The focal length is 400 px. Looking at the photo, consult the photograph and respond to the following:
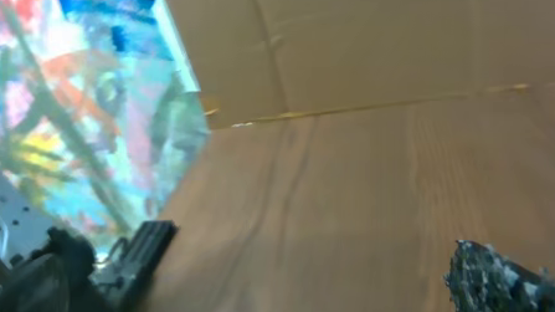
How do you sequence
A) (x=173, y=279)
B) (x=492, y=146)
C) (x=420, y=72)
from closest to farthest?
1. (x=173, y=279)
2. (x=492, y=146)
3. (x=420, y=72)

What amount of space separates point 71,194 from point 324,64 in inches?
37.25

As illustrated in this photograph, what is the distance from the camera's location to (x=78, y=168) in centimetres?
121.2

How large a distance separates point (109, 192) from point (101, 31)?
0.519 meters

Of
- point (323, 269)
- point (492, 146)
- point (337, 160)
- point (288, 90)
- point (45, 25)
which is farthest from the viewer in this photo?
point (45, 25)

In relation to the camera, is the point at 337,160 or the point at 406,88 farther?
the point at 406,88

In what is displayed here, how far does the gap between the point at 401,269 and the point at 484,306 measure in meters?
0.452

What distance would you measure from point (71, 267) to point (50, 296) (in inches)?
17.80

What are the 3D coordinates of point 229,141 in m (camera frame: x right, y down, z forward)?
(-0.112, -0.035, 0.919)

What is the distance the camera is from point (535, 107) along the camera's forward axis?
725mm

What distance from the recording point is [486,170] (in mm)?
622

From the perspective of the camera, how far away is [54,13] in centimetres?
93.5

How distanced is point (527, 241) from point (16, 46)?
118.7cm

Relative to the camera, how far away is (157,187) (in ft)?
3.853

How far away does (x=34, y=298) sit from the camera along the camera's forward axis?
8.0 centimetres

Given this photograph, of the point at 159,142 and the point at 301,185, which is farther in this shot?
the point at 159,142

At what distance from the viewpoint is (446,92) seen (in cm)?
82.0

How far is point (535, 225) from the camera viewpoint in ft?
1.701

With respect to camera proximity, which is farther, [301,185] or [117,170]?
[117,170]

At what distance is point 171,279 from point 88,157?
0.732 metres

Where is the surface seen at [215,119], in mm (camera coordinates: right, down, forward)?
(-155, -89, 989)

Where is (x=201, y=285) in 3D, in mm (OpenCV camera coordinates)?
(-108, 183, 572)

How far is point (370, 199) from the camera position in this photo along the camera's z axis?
0.635m
